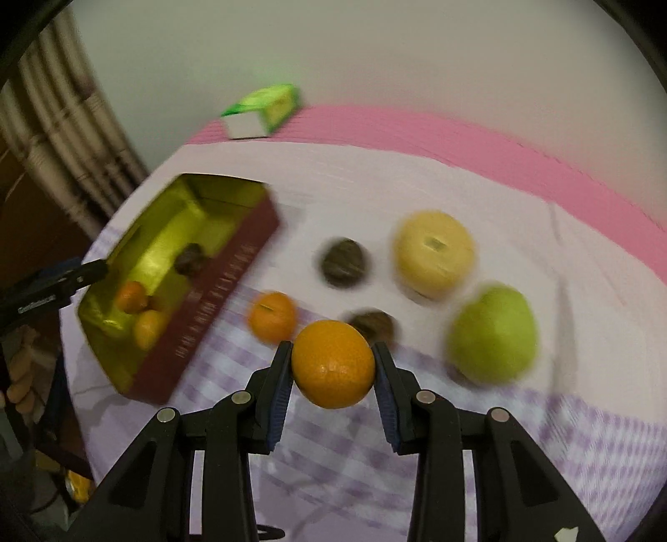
Query: which is deeper point <308, 479> or point <190, 217>
Tell me briefly.
Result: Probably point <190, 217>.
Query: Quick one: point <399, 90> nearer the lens than point <483, 261>? True or false?
Result: false
Query: Which one is farther, camera-wise: point <359, 77> or point <322, 459>? Answer in a sentence.
Result: My answer is point <359, 77>.
Query: Let me know the depth of point <452, 143>. Tell me briefly.
Result: 31.1 centimetres.
